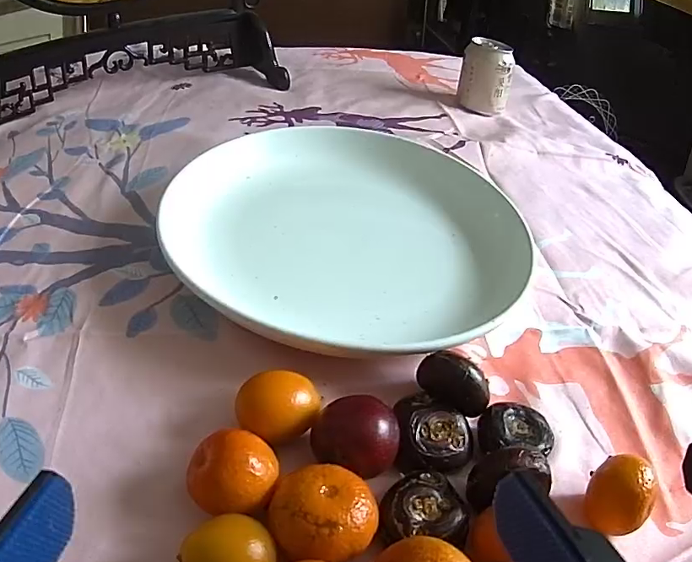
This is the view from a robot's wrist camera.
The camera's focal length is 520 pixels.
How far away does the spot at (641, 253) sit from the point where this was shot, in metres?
Roughly 0.411 m from the viewpoint.
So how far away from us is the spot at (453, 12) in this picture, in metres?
About 1.166 m from the camera.
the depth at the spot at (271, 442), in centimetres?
Its depth is about 22.9 cm.
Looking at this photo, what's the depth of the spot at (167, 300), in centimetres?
Approximately 30.9 cm.
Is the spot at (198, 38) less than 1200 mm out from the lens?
yes
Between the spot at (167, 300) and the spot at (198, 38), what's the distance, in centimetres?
Looks like 43.1 cm.
